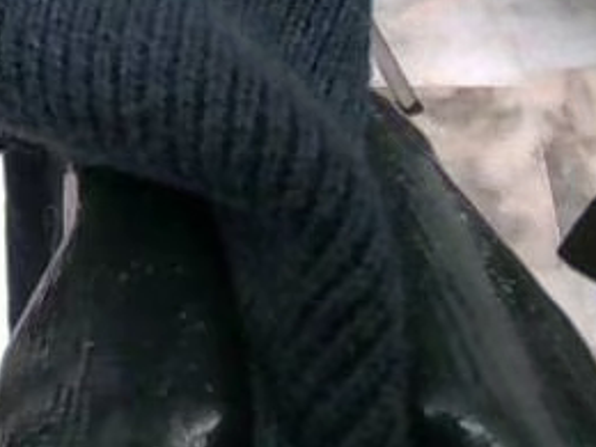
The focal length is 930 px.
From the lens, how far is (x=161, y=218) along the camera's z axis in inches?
2.43

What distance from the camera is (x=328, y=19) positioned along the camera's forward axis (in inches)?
2.56

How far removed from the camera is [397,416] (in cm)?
5.9

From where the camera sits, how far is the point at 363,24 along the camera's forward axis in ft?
0.226

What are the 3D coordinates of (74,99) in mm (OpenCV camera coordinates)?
(-14, -8, 56)

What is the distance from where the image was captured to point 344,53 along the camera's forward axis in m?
0.066

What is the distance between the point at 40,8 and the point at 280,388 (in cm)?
2.8

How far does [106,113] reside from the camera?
56 mm

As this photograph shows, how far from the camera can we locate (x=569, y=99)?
129.0cm

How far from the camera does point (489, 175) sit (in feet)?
3.841

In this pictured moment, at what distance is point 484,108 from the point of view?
4.091ft

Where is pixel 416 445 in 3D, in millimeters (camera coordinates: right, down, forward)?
(7, 14, 60)

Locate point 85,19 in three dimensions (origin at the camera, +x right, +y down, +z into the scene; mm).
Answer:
(-13, -13, 56)
